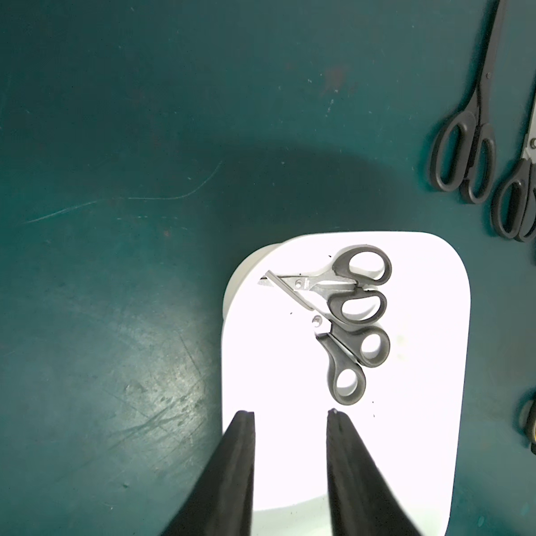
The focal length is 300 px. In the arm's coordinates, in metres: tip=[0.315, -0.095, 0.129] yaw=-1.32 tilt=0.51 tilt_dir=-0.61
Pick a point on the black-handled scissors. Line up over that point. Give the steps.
Black-handled scissors: at (471, 123)
Spot straight below the gripper: (224, 316)
Error right in the picture ≈ 0.205 m
Error up in the picture ≈ 0.133 m
Picture right, in the arm's axes = (cos(yaw), sin(yaw)) = (cos(-1.32), sin(-1.32)) = (0.248, -0.969)
Picture up, in the arm's axes = (-sin(yaw), cos(yaw)) = (0.969, 0.248)
Move = error right × picture right + error up × picture up = 0.205 × (0.248, -0.969) + 0.133 × (0.969, 0.248) = (0.180, -0.166) m
Target = tip + move = (0.315, -0.095) + (0.180, -0.166) = (0.495, -0.261) m
Distance to move = √(0.180² + (-0.166)²) = 0.245 m
Lined up already (within 0.02 m)? 0.245 ≥ 0.02, so no
